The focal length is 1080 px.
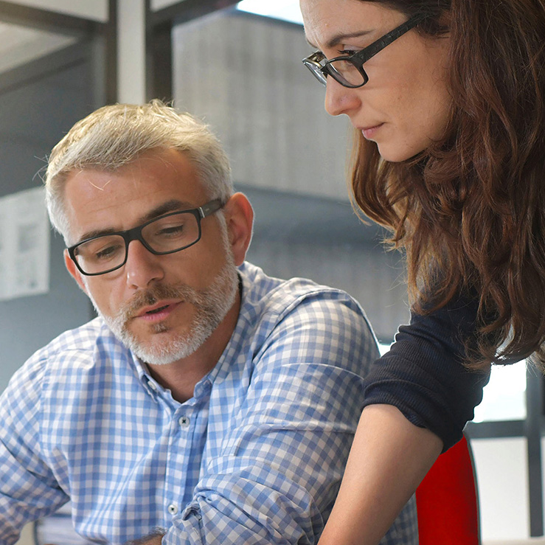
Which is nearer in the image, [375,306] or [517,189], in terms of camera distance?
[517,189]

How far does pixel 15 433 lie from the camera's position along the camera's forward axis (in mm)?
1714

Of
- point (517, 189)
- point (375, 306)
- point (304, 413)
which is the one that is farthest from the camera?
point (375, 306)

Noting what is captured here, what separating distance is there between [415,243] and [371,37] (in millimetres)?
275

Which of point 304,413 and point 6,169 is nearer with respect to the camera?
point 304,413

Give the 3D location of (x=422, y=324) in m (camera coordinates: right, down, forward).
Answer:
(0.18, 0.06, 1.32)

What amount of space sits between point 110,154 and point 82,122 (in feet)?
0.46

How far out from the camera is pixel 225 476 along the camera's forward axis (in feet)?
4.40

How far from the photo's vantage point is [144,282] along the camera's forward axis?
162 centimetres

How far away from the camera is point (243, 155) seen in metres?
3.87

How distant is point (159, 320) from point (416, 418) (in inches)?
20.3

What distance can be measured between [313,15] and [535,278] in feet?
1.26

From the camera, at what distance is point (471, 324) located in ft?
4.29

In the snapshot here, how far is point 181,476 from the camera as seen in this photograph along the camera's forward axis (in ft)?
5.12

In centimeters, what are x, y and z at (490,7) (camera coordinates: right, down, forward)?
(23, -28, 115)

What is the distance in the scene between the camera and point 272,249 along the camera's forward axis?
374cm

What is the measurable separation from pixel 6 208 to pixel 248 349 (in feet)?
7.98

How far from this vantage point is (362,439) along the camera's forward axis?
4.04 ft

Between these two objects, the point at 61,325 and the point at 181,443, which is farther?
the point at 61,325

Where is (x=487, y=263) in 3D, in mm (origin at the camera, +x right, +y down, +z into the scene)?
(237, -10, 1200)

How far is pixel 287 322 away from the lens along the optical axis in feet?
5.10

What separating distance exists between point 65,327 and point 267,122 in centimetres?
102

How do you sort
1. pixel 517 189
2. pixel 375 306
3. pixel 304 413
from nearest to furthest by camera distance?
pixel 517 189 → pixel 304 413 → pixel 375 306
